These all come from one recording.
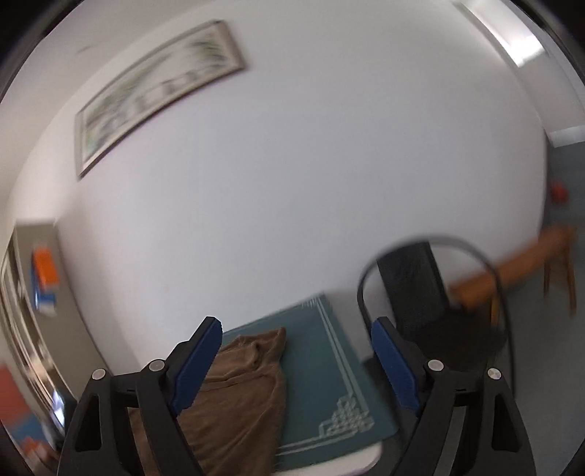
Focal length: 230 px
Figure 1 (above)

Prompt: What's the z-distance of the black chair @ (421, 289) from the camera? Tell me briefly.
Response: Its depth is about 0.824 m.

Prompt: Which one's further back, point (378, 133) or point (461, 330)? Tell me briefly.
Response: The more distant is point (378, 133).

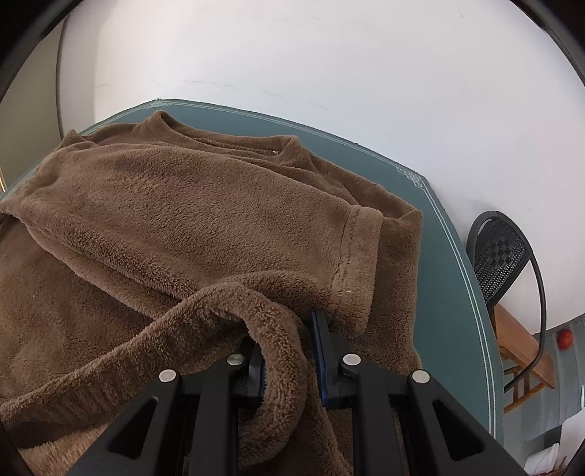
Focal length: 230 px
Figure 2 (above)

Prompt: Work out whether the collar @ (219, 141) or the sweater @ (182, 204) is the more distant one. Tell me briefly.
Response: The collar is further away.

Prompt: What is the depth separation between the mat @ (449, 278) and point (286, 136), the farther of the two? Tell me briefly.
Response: Point (286, 136) is 0.042 m farther back.

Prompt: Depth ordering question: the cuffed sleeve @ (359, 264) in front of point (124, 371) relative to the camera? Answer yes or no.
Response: No.

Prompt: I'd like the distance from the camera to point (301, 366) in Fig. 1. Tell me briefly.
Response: About 0.453 m.

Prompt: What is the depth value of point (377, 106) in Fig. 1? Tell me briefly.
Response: Estimated at 0.743 m.

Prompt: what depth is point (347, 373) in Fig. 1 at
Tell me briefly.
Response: It's 0.363 m away.

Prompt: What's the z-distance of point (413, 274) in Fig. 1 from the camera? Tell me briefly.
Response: 0.834 m, roughly.

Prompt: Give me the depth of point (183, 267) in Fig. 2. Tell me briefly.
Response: Its depth is about 0.123 m.

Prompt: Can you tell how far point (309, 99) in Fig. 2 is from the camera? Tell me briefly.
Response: Point (309, 99) in Fig. 2 sits about 0.415 m away.

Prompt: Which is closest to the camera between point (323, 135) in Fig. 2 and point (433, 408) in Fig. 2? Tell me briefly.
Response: It looks like point (433, 408) in Fig. 2 is nearer.

